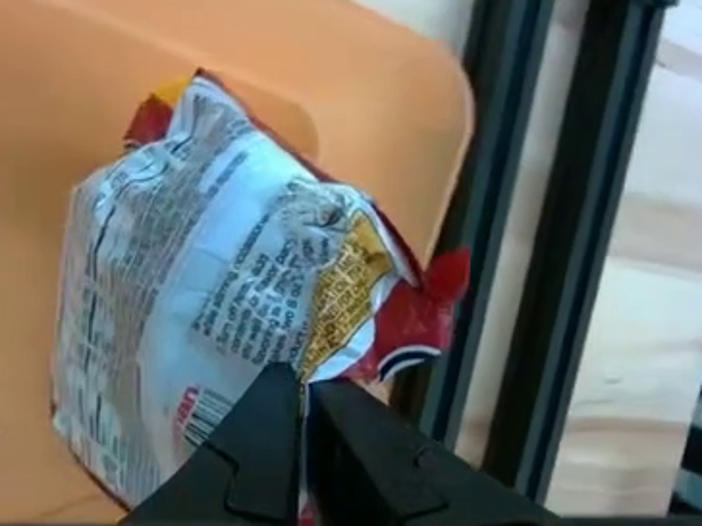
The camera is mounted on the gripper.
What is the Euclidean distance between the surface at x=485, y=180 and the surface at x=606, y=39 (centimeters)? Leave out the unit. 8.3
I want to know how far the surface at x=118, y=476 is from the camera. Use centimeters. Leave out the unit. 12.1
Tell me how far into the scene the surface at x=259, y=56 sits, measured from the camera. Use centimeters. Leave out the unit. 20.5
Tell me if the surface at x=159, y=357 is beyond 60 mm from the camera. Yes
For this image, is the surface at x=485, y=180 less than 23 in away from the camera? Yes
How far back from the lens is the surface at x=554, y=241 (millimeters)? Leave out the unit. 272
